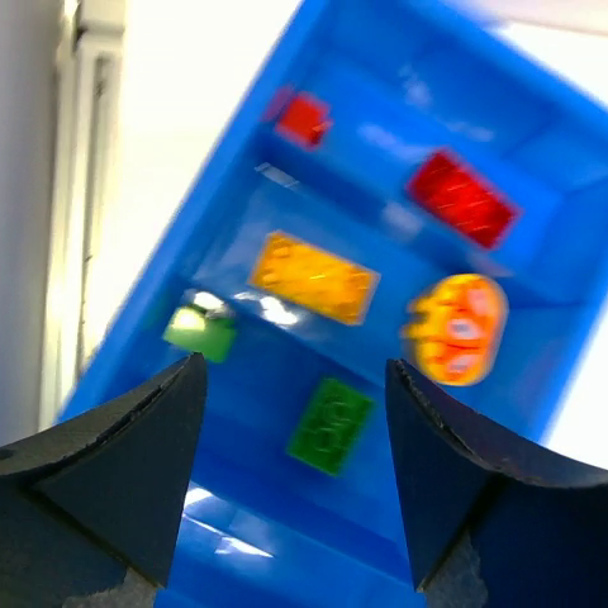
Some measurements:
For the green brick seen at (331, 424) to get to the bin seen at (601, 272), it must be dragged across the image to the right.
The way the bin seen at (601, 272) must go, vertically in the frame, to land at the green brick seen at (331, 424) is down.
